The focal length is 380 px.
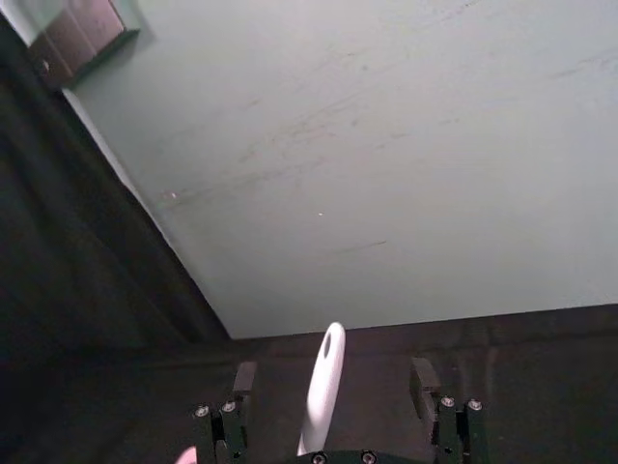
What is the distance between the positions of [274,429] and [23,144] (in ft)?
2.546

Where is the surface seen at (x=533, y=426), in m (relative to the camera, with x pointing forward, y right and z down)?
(0.264, 0.158, 0.136)

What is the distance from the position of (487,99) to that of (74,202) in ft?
2.714

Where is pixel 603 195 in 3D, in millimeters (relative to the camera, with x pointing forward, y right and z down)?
(556, 436, -54)

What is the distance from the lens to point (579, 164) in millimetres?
547

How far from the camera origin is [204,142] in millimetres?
758

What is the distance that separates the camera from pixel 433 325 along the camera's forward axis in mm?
381

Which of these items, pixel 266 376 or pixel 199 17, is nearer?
pixel 266 376

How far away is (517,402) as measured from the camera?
0.926ft

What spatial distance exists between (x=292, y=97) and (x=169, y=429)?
0.521 metres

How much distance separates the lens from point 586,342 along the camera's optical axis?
0.970 feet

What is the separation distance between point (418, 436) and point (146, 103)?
2.460ft

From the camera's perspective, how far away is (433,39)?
53.4 centimetres

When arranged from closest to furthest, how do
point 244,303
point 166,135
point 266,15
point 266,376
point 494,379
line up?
point 494,379
point 266,376
point 266,15
point 166,135
point 244,303

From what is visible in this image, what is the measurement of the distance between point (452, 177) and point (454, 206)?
0.052 m

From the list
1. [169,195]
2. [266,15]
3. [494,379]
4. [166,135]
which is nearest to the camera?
[494,379]

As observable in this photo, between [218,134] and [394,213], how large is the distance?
1.204 feet

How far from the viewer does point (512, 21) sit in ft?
1.620

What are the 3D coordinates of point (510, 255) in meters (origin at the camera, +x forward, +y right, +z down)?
(0.650, 0.347, 0.040)

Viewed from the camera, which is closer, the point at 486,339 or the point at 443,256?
the point at 486,339

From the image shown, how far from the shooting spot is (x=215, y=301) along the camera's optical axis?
0.989m

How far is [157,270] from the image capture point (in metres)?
0.906
